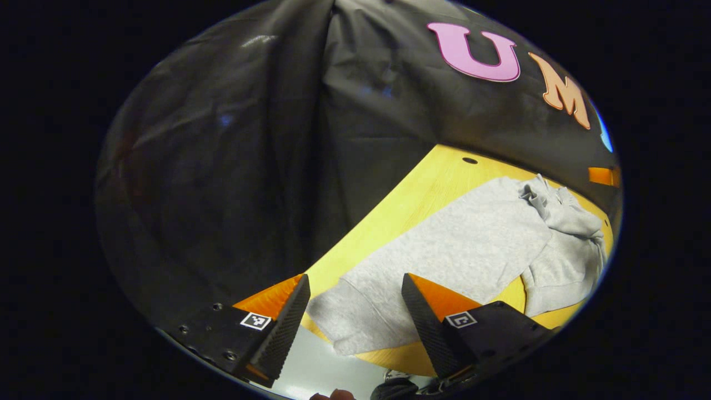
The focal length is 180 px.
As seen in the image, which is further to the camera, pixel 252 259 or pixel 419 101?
pixel 419 101

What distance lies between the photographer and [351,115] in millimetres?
595

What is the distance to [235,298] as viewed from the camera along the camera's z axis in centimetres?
34.3

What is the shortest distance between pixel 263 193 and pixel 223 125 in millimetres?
212

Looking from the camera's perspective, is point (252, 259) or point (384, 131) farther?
point (384, 131)

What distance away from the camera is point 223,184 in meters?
0.289

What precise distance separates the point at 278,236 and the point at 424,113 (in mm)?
687

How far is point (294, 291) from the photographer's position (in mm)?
108

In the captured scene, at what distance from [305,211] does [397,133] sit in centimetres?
46.7

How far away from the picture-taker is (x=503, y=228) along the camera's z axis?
220mm

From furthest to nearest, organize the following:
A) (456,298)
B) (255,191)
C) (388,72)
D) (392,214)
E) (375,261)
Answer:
(388,72) → (255,191) → (392,214) → (375,261) → (456,298)

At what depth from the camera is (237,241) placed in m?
0.349

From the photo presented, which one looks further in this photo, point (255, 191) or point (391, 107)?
point (391, 107)

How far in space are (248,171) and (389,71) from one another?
0.600m

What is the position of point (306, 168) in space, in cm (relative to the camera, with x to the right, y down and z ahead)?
(-15.6, -12.4, 54.3)

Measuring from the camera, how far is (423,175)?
0.406 m

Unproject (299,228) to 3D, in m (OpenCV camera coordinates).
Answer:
(-0.188, 0.096, 0.567)

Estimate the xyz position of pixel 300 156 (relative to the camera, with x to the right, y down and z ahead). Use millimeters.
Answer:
(-163, -154, 494)

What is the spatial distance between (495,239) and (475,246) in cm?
4.6

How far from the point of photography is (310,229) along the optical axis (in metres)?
0.641

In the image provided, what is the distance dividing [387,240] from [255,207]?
1.064 feet

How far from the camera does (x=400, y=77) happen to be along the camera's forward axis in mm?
478

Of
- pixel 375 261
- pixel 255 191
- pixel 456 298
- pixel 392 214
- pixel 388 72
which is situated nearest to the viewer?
pixel 456 298
